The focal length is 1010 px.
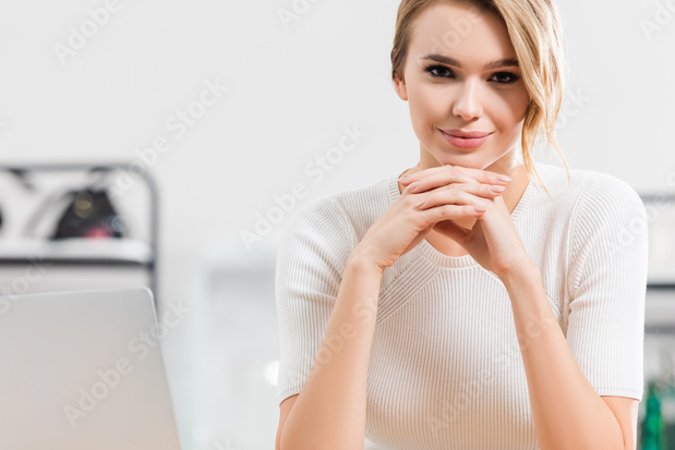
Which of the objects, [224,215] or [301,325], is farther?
[224,215]

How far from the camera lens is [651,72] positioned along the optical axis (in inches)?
118

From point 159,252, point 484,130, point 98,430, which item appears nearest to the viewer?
point 98,430

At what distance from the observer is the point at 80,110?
313cm

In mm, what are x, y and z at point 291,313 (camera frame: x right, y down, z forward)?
(-59, 114, 1321)

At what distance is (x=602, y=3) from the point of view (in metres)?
3.04

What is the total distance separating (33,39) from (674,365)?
2.16 meters

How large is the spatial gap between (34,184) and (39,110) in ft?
0.76

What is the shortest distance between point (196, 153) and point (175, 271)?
0.37m

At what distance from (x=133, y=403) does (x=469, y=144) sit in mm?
555

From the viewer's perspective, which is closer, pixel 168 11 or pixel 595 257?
pixel 595 257

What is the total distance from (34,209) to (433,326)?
2053 mm

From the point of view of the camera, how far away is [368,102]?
10.1 ft

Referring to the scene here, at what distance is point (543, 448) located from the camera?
3.69ft

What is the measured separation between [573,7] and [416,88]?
1961 mm

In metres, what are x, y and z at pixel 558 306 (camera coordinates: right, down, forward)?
(0.28, 0.11, 1.28)

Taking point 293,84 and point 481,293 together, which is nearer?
point 481,293

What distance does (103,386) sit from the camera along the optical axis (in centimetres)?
88

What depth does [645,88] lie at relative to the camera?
117 inches

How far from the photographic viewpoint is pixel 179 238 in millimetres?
3083

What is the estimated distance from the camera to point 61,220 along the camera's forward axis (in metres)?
2.82

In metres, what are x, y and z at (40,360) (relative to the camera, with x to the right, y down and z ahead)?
(-0.25, 0.11, 0.87)

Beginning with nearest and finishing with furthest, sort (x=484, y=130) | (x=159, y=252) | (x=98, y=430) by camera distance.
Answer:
(x=98, y=430), (x=484, y=130), (x=159, y=252)
